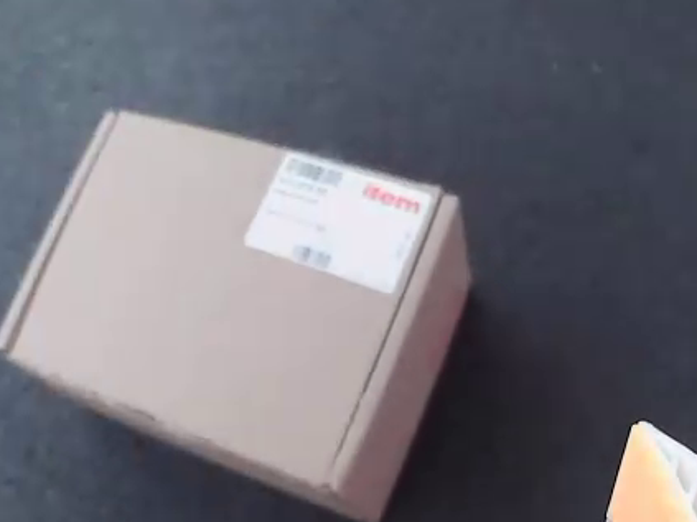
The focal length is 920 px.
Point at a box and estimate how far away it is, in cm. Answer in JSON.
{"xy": [224, 310], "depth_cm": 37.1}
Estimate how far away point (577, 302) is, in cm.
42.3
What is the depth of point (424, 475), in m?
0.415
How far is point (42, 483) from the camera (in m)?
0.467
